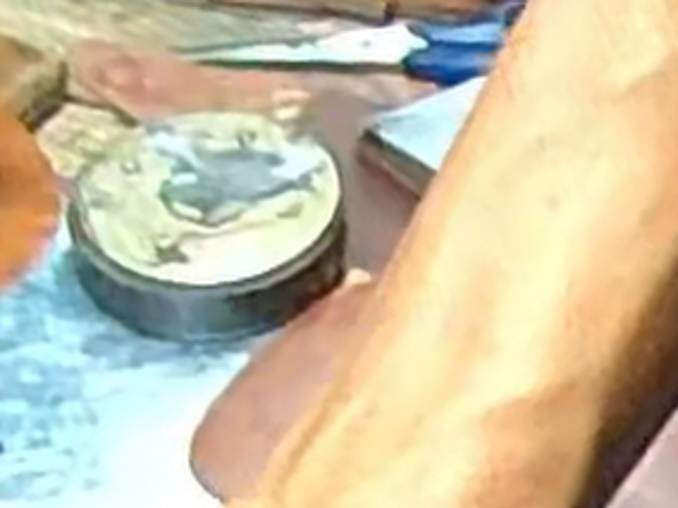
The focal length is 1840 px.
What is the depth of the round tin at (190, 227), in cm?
53.2
